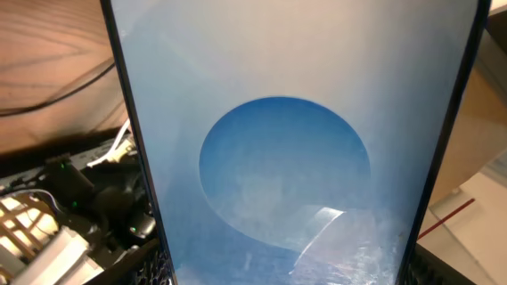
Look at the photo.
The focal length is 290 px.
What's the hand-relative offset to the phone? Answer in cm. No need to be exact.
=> right by 0 / up by 6 / back by 0
